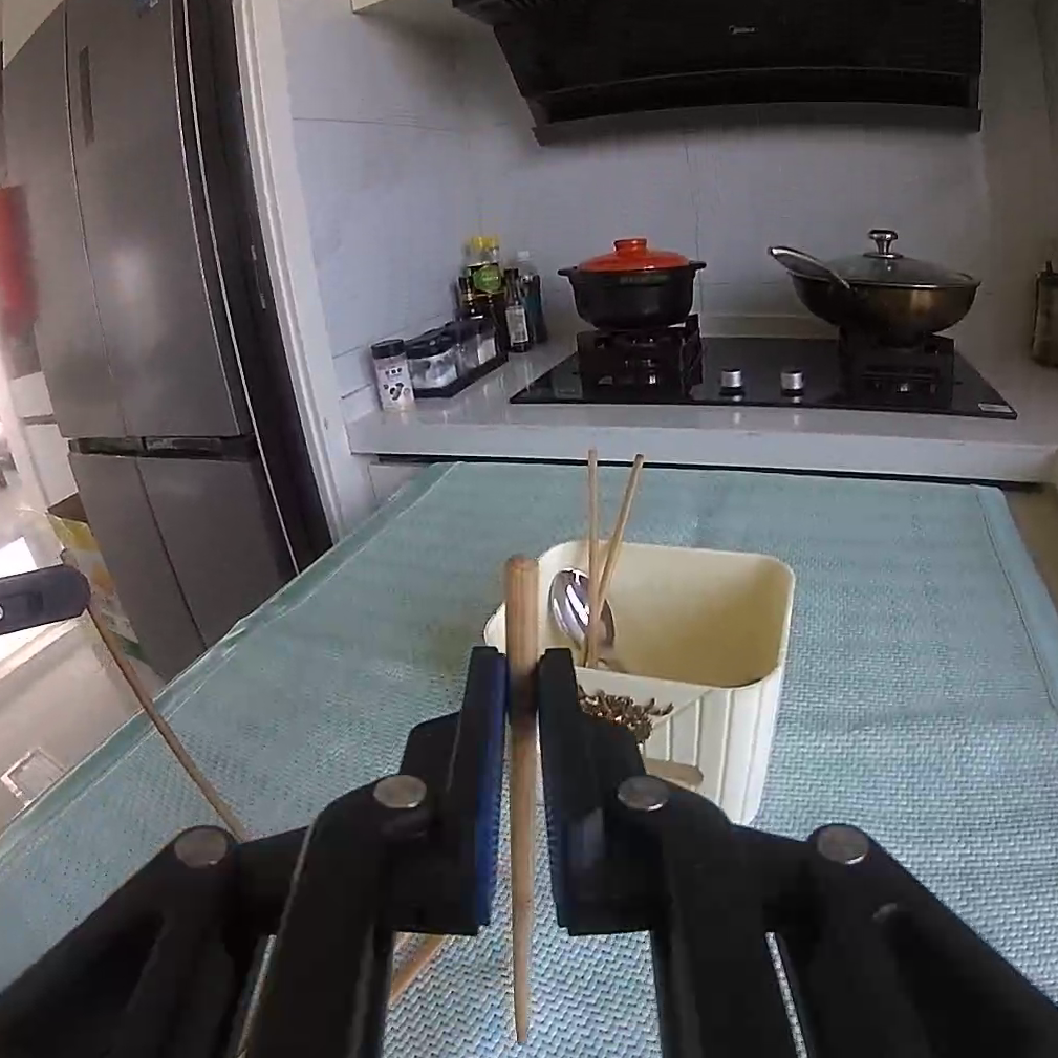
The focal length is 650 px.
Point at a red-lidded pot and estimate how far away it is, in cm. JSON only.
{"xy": [634, 286], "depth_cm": 97.3}
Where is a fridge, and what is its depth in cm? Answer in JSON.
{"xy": [151, 315], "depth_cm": 103.2}
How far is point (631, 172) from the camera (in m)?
1.189
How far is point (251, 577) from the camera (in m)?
1.193
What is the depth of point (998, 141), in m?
0.841
